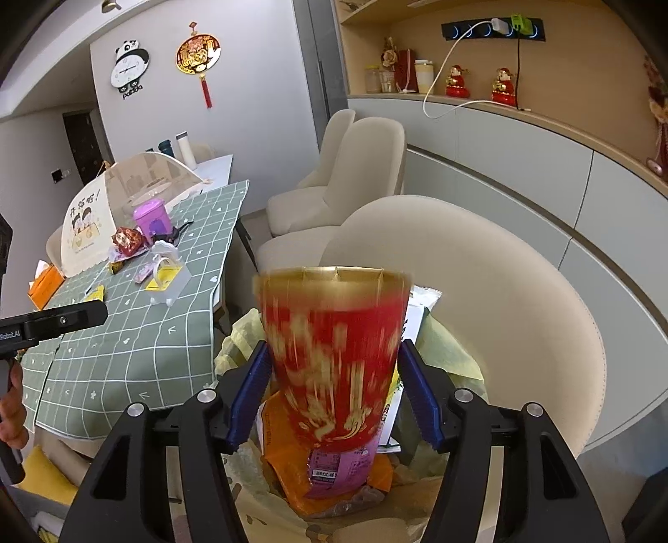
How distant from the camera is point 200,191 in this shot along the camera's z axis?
2.447 ft

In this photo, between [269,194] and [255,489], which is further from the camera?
[269,194]

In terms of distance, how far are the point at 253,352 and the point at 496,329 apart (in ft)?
0.586

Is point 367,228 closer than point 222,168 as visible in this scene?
Yes

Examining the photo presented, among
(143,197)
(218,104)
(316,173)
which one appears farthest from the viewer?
(218,104)

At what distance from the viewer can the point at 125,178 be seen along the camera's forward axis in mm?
682

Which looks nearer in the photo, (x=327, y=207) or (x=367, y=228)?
(x=367, y=228)

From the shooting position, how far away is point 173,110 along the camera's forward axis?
143.1cm

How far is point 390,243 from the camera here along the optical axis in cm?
25.7

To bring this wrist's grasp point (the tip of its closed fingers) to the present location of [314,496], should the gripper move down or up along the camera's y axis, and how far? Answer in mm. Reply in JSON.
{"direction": "down", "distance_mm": 122}

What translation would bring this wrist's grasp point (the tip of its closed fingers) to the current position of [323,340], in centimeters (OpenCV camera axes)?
(-0.5, -1.6, -4.0)

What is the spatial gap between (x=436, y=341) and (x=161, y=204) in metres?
0.600

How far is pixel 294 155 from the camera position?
2.056 metres

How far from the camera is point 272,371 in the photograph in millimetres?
112

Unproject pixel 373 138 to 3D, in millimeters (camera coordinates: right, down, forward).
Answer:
(127, -468, 746)

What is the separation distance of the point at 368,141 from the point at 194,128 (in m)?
1.693

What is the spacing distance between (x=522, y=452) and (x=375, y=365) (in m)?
0.065

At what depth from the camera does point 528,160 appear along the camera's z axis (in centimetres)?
40.2

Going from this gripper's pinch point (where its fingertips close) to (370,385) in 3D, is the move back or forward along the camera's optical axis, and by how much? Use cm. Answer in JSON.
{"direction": "back", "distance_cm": 3.0}

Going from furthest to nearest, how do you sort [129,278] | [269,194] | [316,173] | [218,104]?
[269,194]
[218,104]
[316,173]
[129,278]

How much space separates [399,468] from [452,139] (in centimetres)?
78.1

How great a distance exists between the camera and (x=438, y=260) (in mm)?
221

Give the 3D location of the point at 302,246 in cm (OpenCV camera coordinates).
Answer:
(-12.4, -13.9, 101.4)

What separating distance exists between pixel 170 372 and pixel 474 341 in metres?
0.357

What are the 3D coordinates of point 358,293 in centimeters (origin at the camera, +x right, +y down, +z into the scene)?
(0.9, 0.4, 9.1)

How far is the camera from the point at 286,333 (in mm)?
93

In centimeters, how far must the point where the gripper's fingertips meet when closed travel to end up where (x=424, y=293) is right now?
12.4
